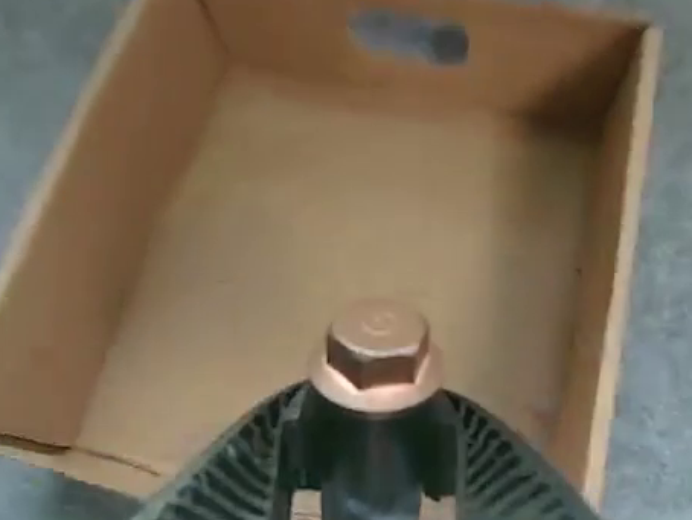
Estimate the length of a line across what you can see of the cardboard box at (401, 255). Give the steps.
Physical span ≈ 19.2 cm
Endpoints: (30, 202), (628, 288)
Span in pixels = sqrt((628 - 30)^2 + (288 - 202)^2) = 604 px
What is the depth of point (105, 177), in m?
0.253
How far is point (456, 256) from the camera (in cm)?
28.5
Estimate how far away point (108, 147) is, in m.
0.252
